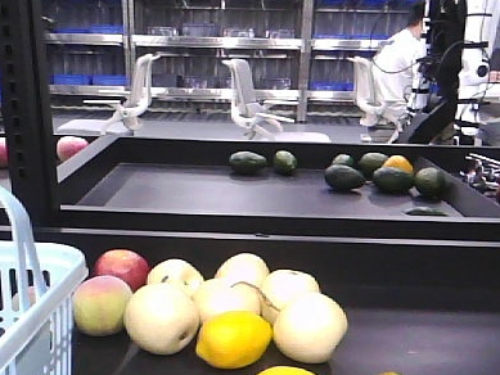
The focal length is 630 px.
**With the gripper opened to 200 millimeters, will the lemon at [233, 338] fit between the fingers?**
Yes

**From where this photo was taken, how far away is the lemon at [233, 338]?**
About 26.8 inches

